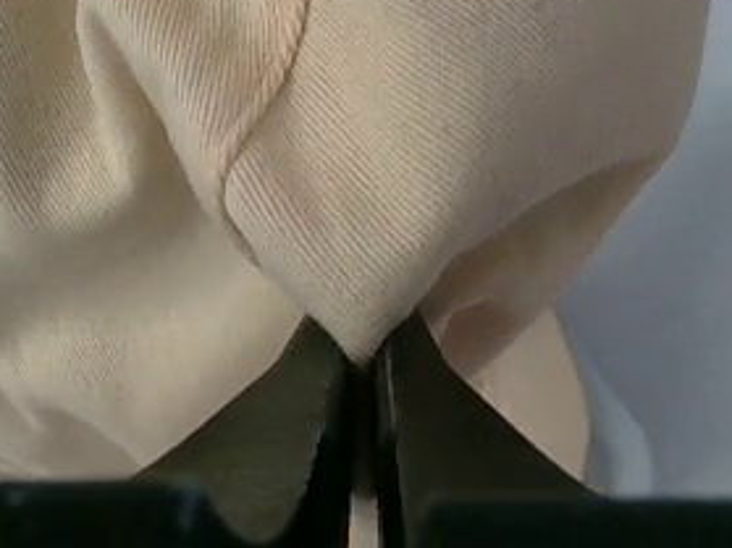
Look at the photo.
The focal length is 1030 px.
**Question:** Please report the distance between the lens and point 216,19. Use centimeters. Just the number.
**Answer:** 12.3

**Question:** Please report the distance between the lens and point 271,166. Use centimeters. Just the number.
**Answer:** 12.3

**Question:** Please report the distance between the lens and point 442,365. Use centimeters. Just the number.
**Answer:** 11.1

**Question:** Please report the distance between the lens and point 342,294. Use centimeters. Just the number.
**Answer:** 12.2

